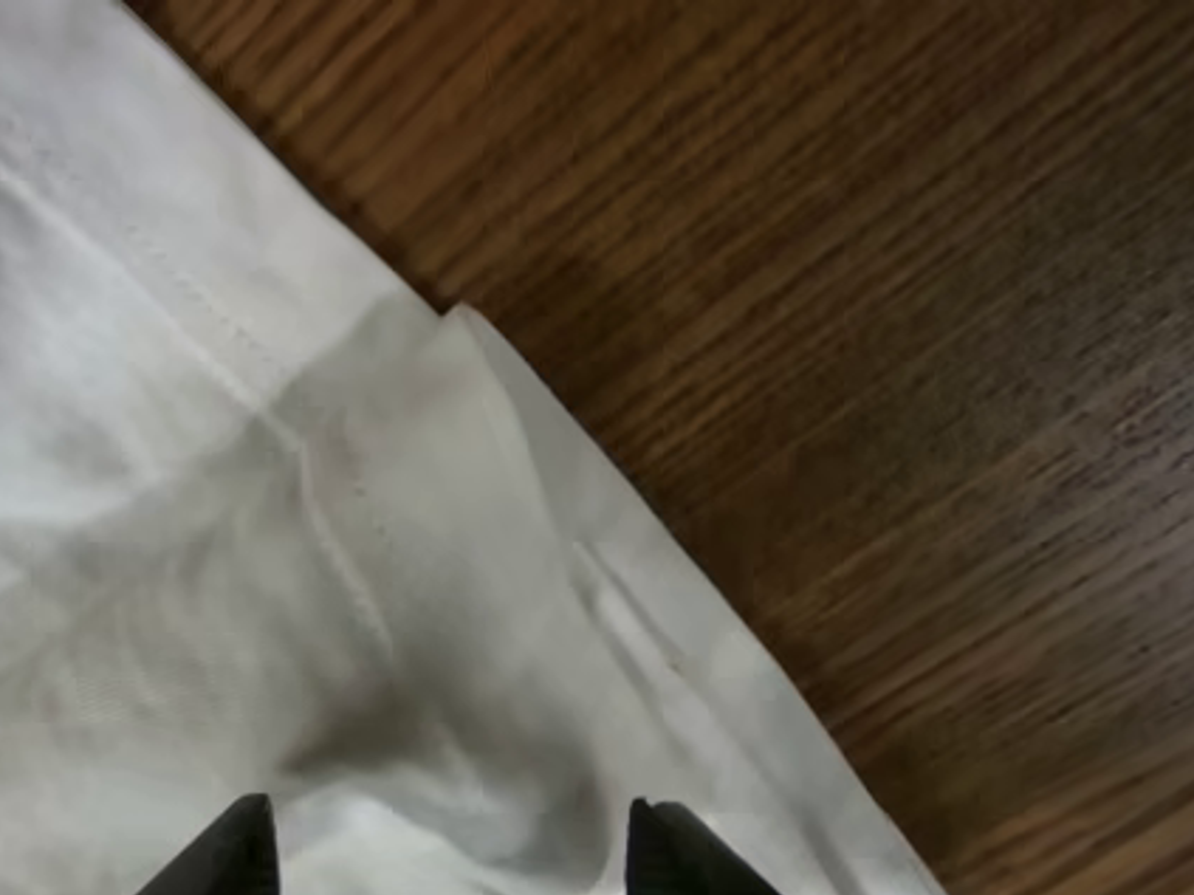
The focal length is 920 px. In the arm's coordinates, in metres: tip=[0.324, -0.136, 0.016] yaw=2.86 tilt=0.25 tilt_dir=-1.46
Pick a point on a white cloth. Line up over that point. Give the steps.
White cloth: pixel (103, 532)
Where the gripper would land: (493, 731)
Error right in the picture ≈ -0.053 m
Error up in the picture ≈ 0.024 m
Picture right, in the arm's axes = (cos(yaw), sin(yaw)) = (cos(2.86), sin(2.86)) = (-0.961, 0.278)
Picture up, in the arm's axes = (-sin(yaw), cos(yaw)) = (-0.278, -0.961)
Move = error right × picture right + error up × picture up = -0.053 × (-0.961, 0.278) + 0.024 × (-0.278, -0.961) = (0.044, -0.038) m
Target = tip + move = (0.324, -0.136) + (0.044, -0.038) = (0.368, -0.174) m
Distance to move = √(0.044² + (-0.038)²) = 0.058 m
Lined up already (within 0.02 m)? 0.058 ≥ 0.02, so no
